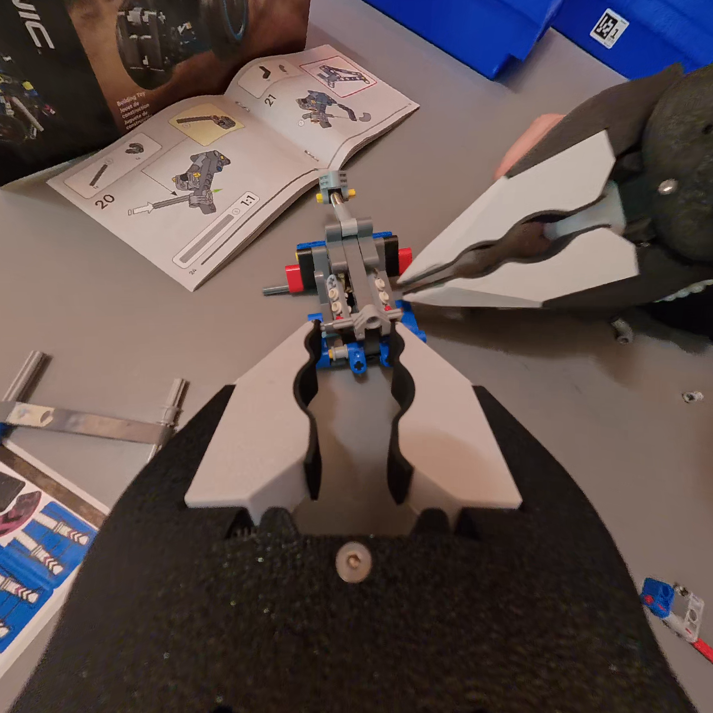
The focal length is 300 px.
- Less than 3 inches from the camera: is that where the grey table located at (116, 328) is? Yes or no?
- No
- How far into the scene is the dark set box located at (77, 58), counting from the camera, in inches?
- 5.7 inches
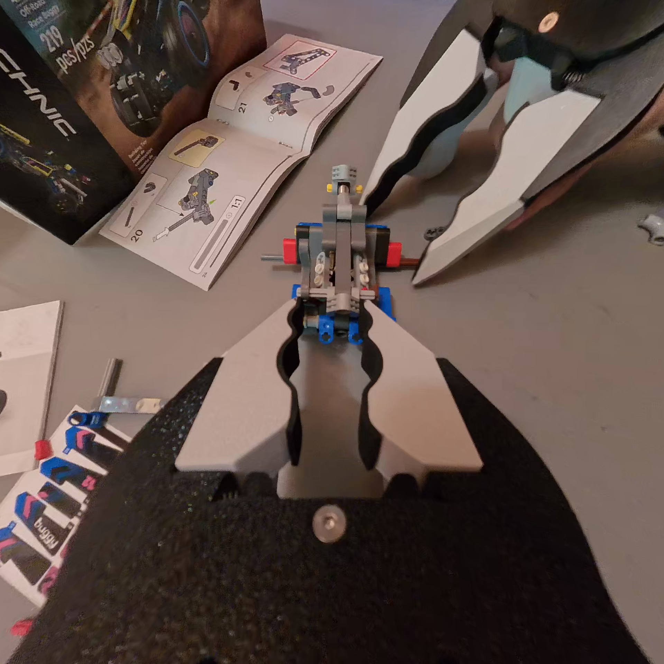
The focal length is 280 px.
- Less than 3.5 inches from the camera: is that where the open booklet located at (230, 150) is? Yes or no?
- No
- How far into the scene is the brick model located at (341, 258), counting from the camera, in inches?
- 5.8 inches
